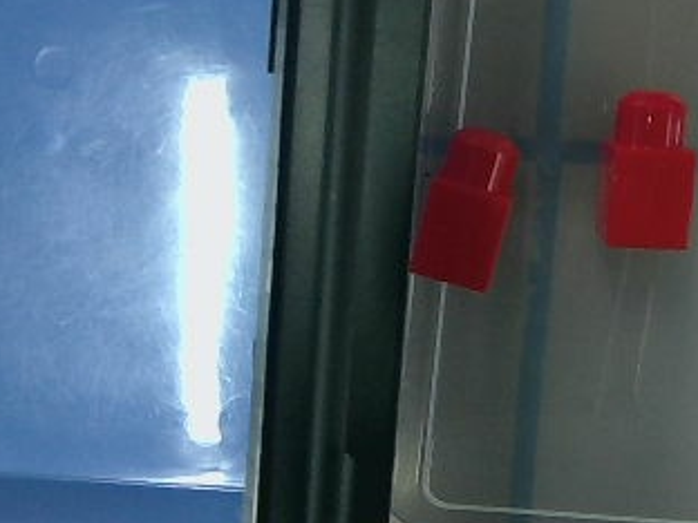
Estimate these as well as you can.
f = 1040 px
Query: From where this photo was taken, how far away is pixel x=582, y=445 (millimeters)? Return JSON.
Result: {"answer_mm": 431}
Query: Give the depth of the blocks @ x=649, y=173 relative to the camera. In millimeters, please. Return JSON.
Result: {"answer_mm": 365}
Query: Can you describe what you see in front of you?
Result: I see two red plastic pieces on a grey, see-through-looking surface with blue lines, beside a dark vertical strip and a shiny blue surface with a bright glare.
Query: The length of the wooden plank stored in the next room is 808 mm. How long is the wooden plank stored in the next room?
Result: The wooden plank is 808 mm long.
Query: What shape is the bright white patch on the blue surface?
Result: It is a long, narrow vertical strip.
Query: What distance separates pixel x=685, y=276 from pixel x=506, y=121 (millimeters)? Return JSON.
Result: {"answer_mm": 97}
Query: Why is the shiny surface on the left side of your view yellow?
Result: It's blue, not yellow.
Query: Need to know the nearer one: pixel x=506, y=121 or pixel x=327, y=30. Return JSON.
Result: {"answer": "pixel x=327, y=30"}
